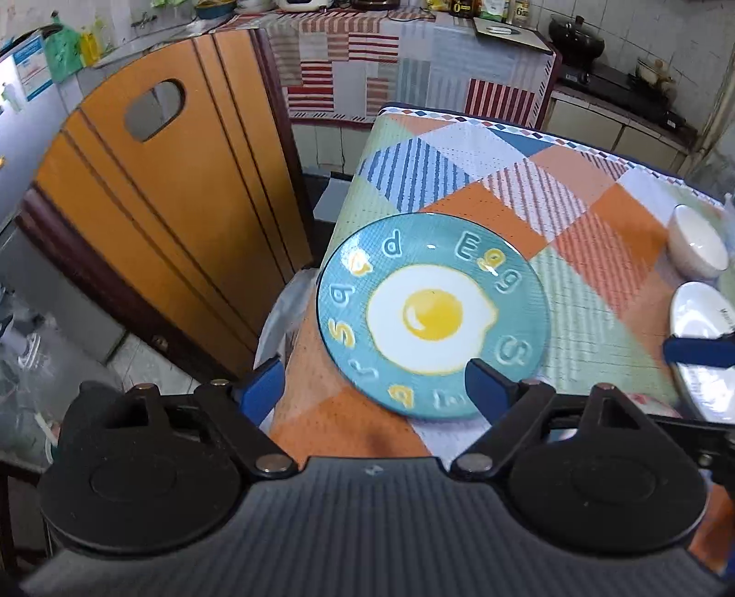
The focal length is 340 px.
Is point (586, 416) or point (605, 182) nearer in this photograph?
point (586, 416)

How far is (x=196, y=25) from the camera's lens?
1033 mm

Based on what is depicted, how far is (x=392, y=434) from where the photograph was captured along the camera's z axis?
0.802ft

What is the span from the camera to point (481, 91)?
3.495 ft

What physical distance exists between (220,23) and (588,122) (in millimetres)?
1586

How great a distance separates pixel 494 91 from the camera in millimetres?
1050

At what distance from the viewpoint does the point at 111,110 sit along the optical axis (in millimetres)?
234

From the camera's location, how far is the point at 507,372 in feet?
0.84

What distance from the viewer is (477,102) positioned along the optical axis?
1107mm

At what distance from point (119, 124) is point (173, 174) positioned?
0.10 m

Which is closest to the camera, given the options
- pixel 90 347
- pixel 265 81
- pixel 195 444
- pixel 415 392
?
pixel 195 444

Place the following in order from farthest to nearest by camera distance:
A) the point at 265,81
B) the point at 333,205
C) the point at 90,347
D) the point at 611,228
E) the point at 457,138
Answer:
the point at 333,205
the point at 90,347
the point at 457,138
the point at 265,81
the point at 611,228

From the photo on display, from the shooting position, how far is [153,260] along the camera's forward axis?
31.8cm

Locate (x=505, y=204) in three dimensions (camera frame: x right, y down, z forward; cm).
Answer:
(16.4, -9.8, 39.3)

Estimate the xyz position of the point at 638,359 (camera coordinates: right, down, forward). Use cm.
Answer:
(27.8, 7.9, 27.1)

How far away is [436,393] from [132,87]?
1.379ft

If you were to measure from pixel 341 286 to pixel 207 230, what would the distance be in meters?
0.22

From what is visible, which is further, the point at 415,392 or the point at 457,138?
the point at 457,138

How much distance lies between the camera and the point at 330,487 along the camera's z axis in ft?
0.17

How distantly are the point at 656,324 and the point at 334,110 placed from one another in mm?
1304

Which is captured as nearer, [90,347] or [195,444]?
[195,444]

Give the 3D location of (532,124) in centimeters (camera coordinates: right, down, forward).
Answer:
(62.0, -61.5, 111.8)

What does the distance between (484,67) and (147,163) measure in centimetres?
113.3
